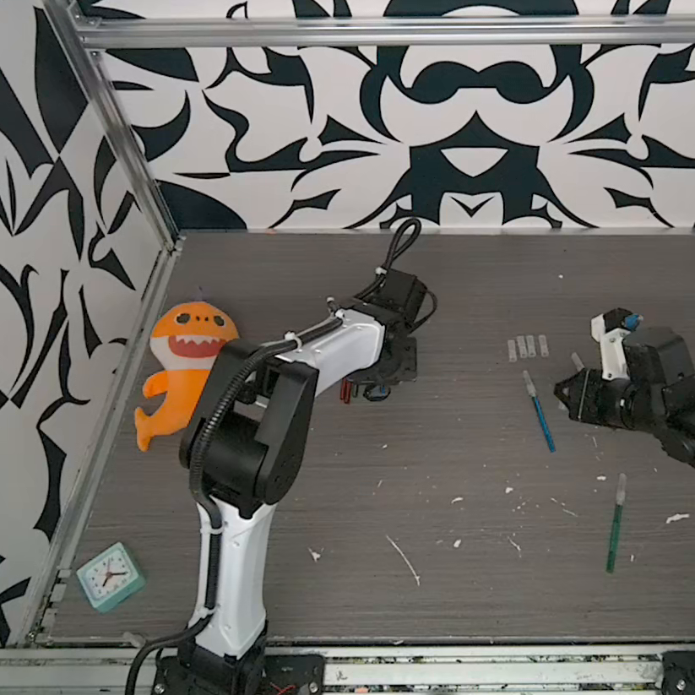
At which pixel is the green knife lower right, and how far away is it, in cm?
(621, 495), 89.7 cm
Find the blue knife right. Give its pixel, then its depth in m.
(544, 425), 0.976 m
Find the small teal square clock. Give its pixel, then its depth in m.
(111, 578), 0.814 m
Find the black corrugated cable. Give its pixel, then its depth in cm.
(198, 617), 63.4 cm
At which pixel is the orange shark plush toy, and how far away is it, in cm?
(186, 341), 95.9 cm
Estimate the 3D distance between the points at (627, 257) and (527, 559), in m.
0.61
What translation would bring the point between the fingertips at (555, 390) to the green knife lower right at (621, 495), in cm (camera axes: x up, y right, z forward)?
-15.0, 9.7, 2.6
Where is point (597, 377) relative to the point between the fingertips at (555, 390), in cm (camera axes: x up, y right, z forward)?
3.0, 3.4, -9.7
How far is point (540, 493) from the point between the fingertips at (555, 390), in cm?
15.7
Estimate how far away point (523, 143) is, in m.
1.14
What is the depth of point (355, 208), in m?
1.23
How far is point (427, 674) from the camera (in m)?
0.78
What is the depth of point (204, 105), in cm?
106.1
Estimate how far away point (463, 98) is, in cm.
105.0
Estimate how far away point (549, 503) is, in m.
0.91
